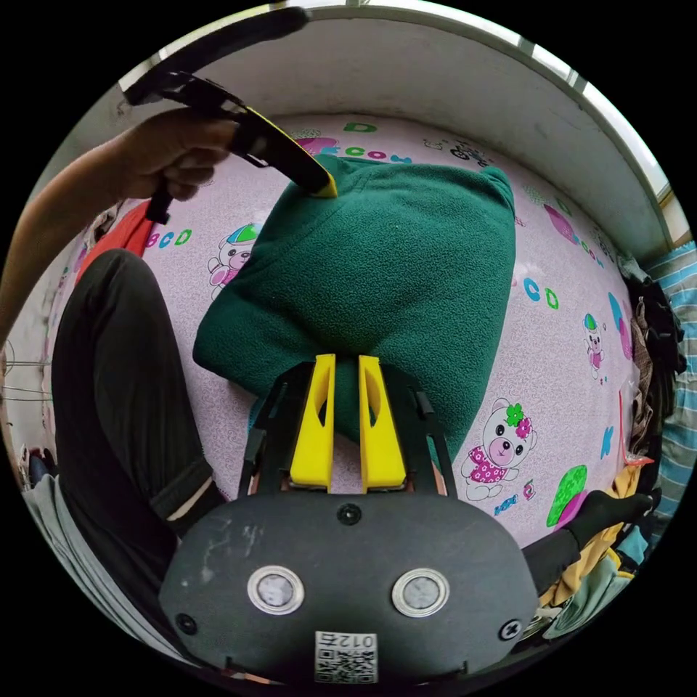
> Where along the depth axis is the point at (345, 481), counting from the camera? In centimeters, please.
20.6 cm
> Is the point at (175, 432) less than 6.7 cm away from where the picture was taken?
no
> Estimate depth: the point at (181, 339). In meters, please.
0.236 m
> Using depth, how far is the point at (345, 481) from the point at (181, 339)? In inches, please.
11.5 in
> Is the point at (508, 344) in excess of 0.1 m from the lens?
yes
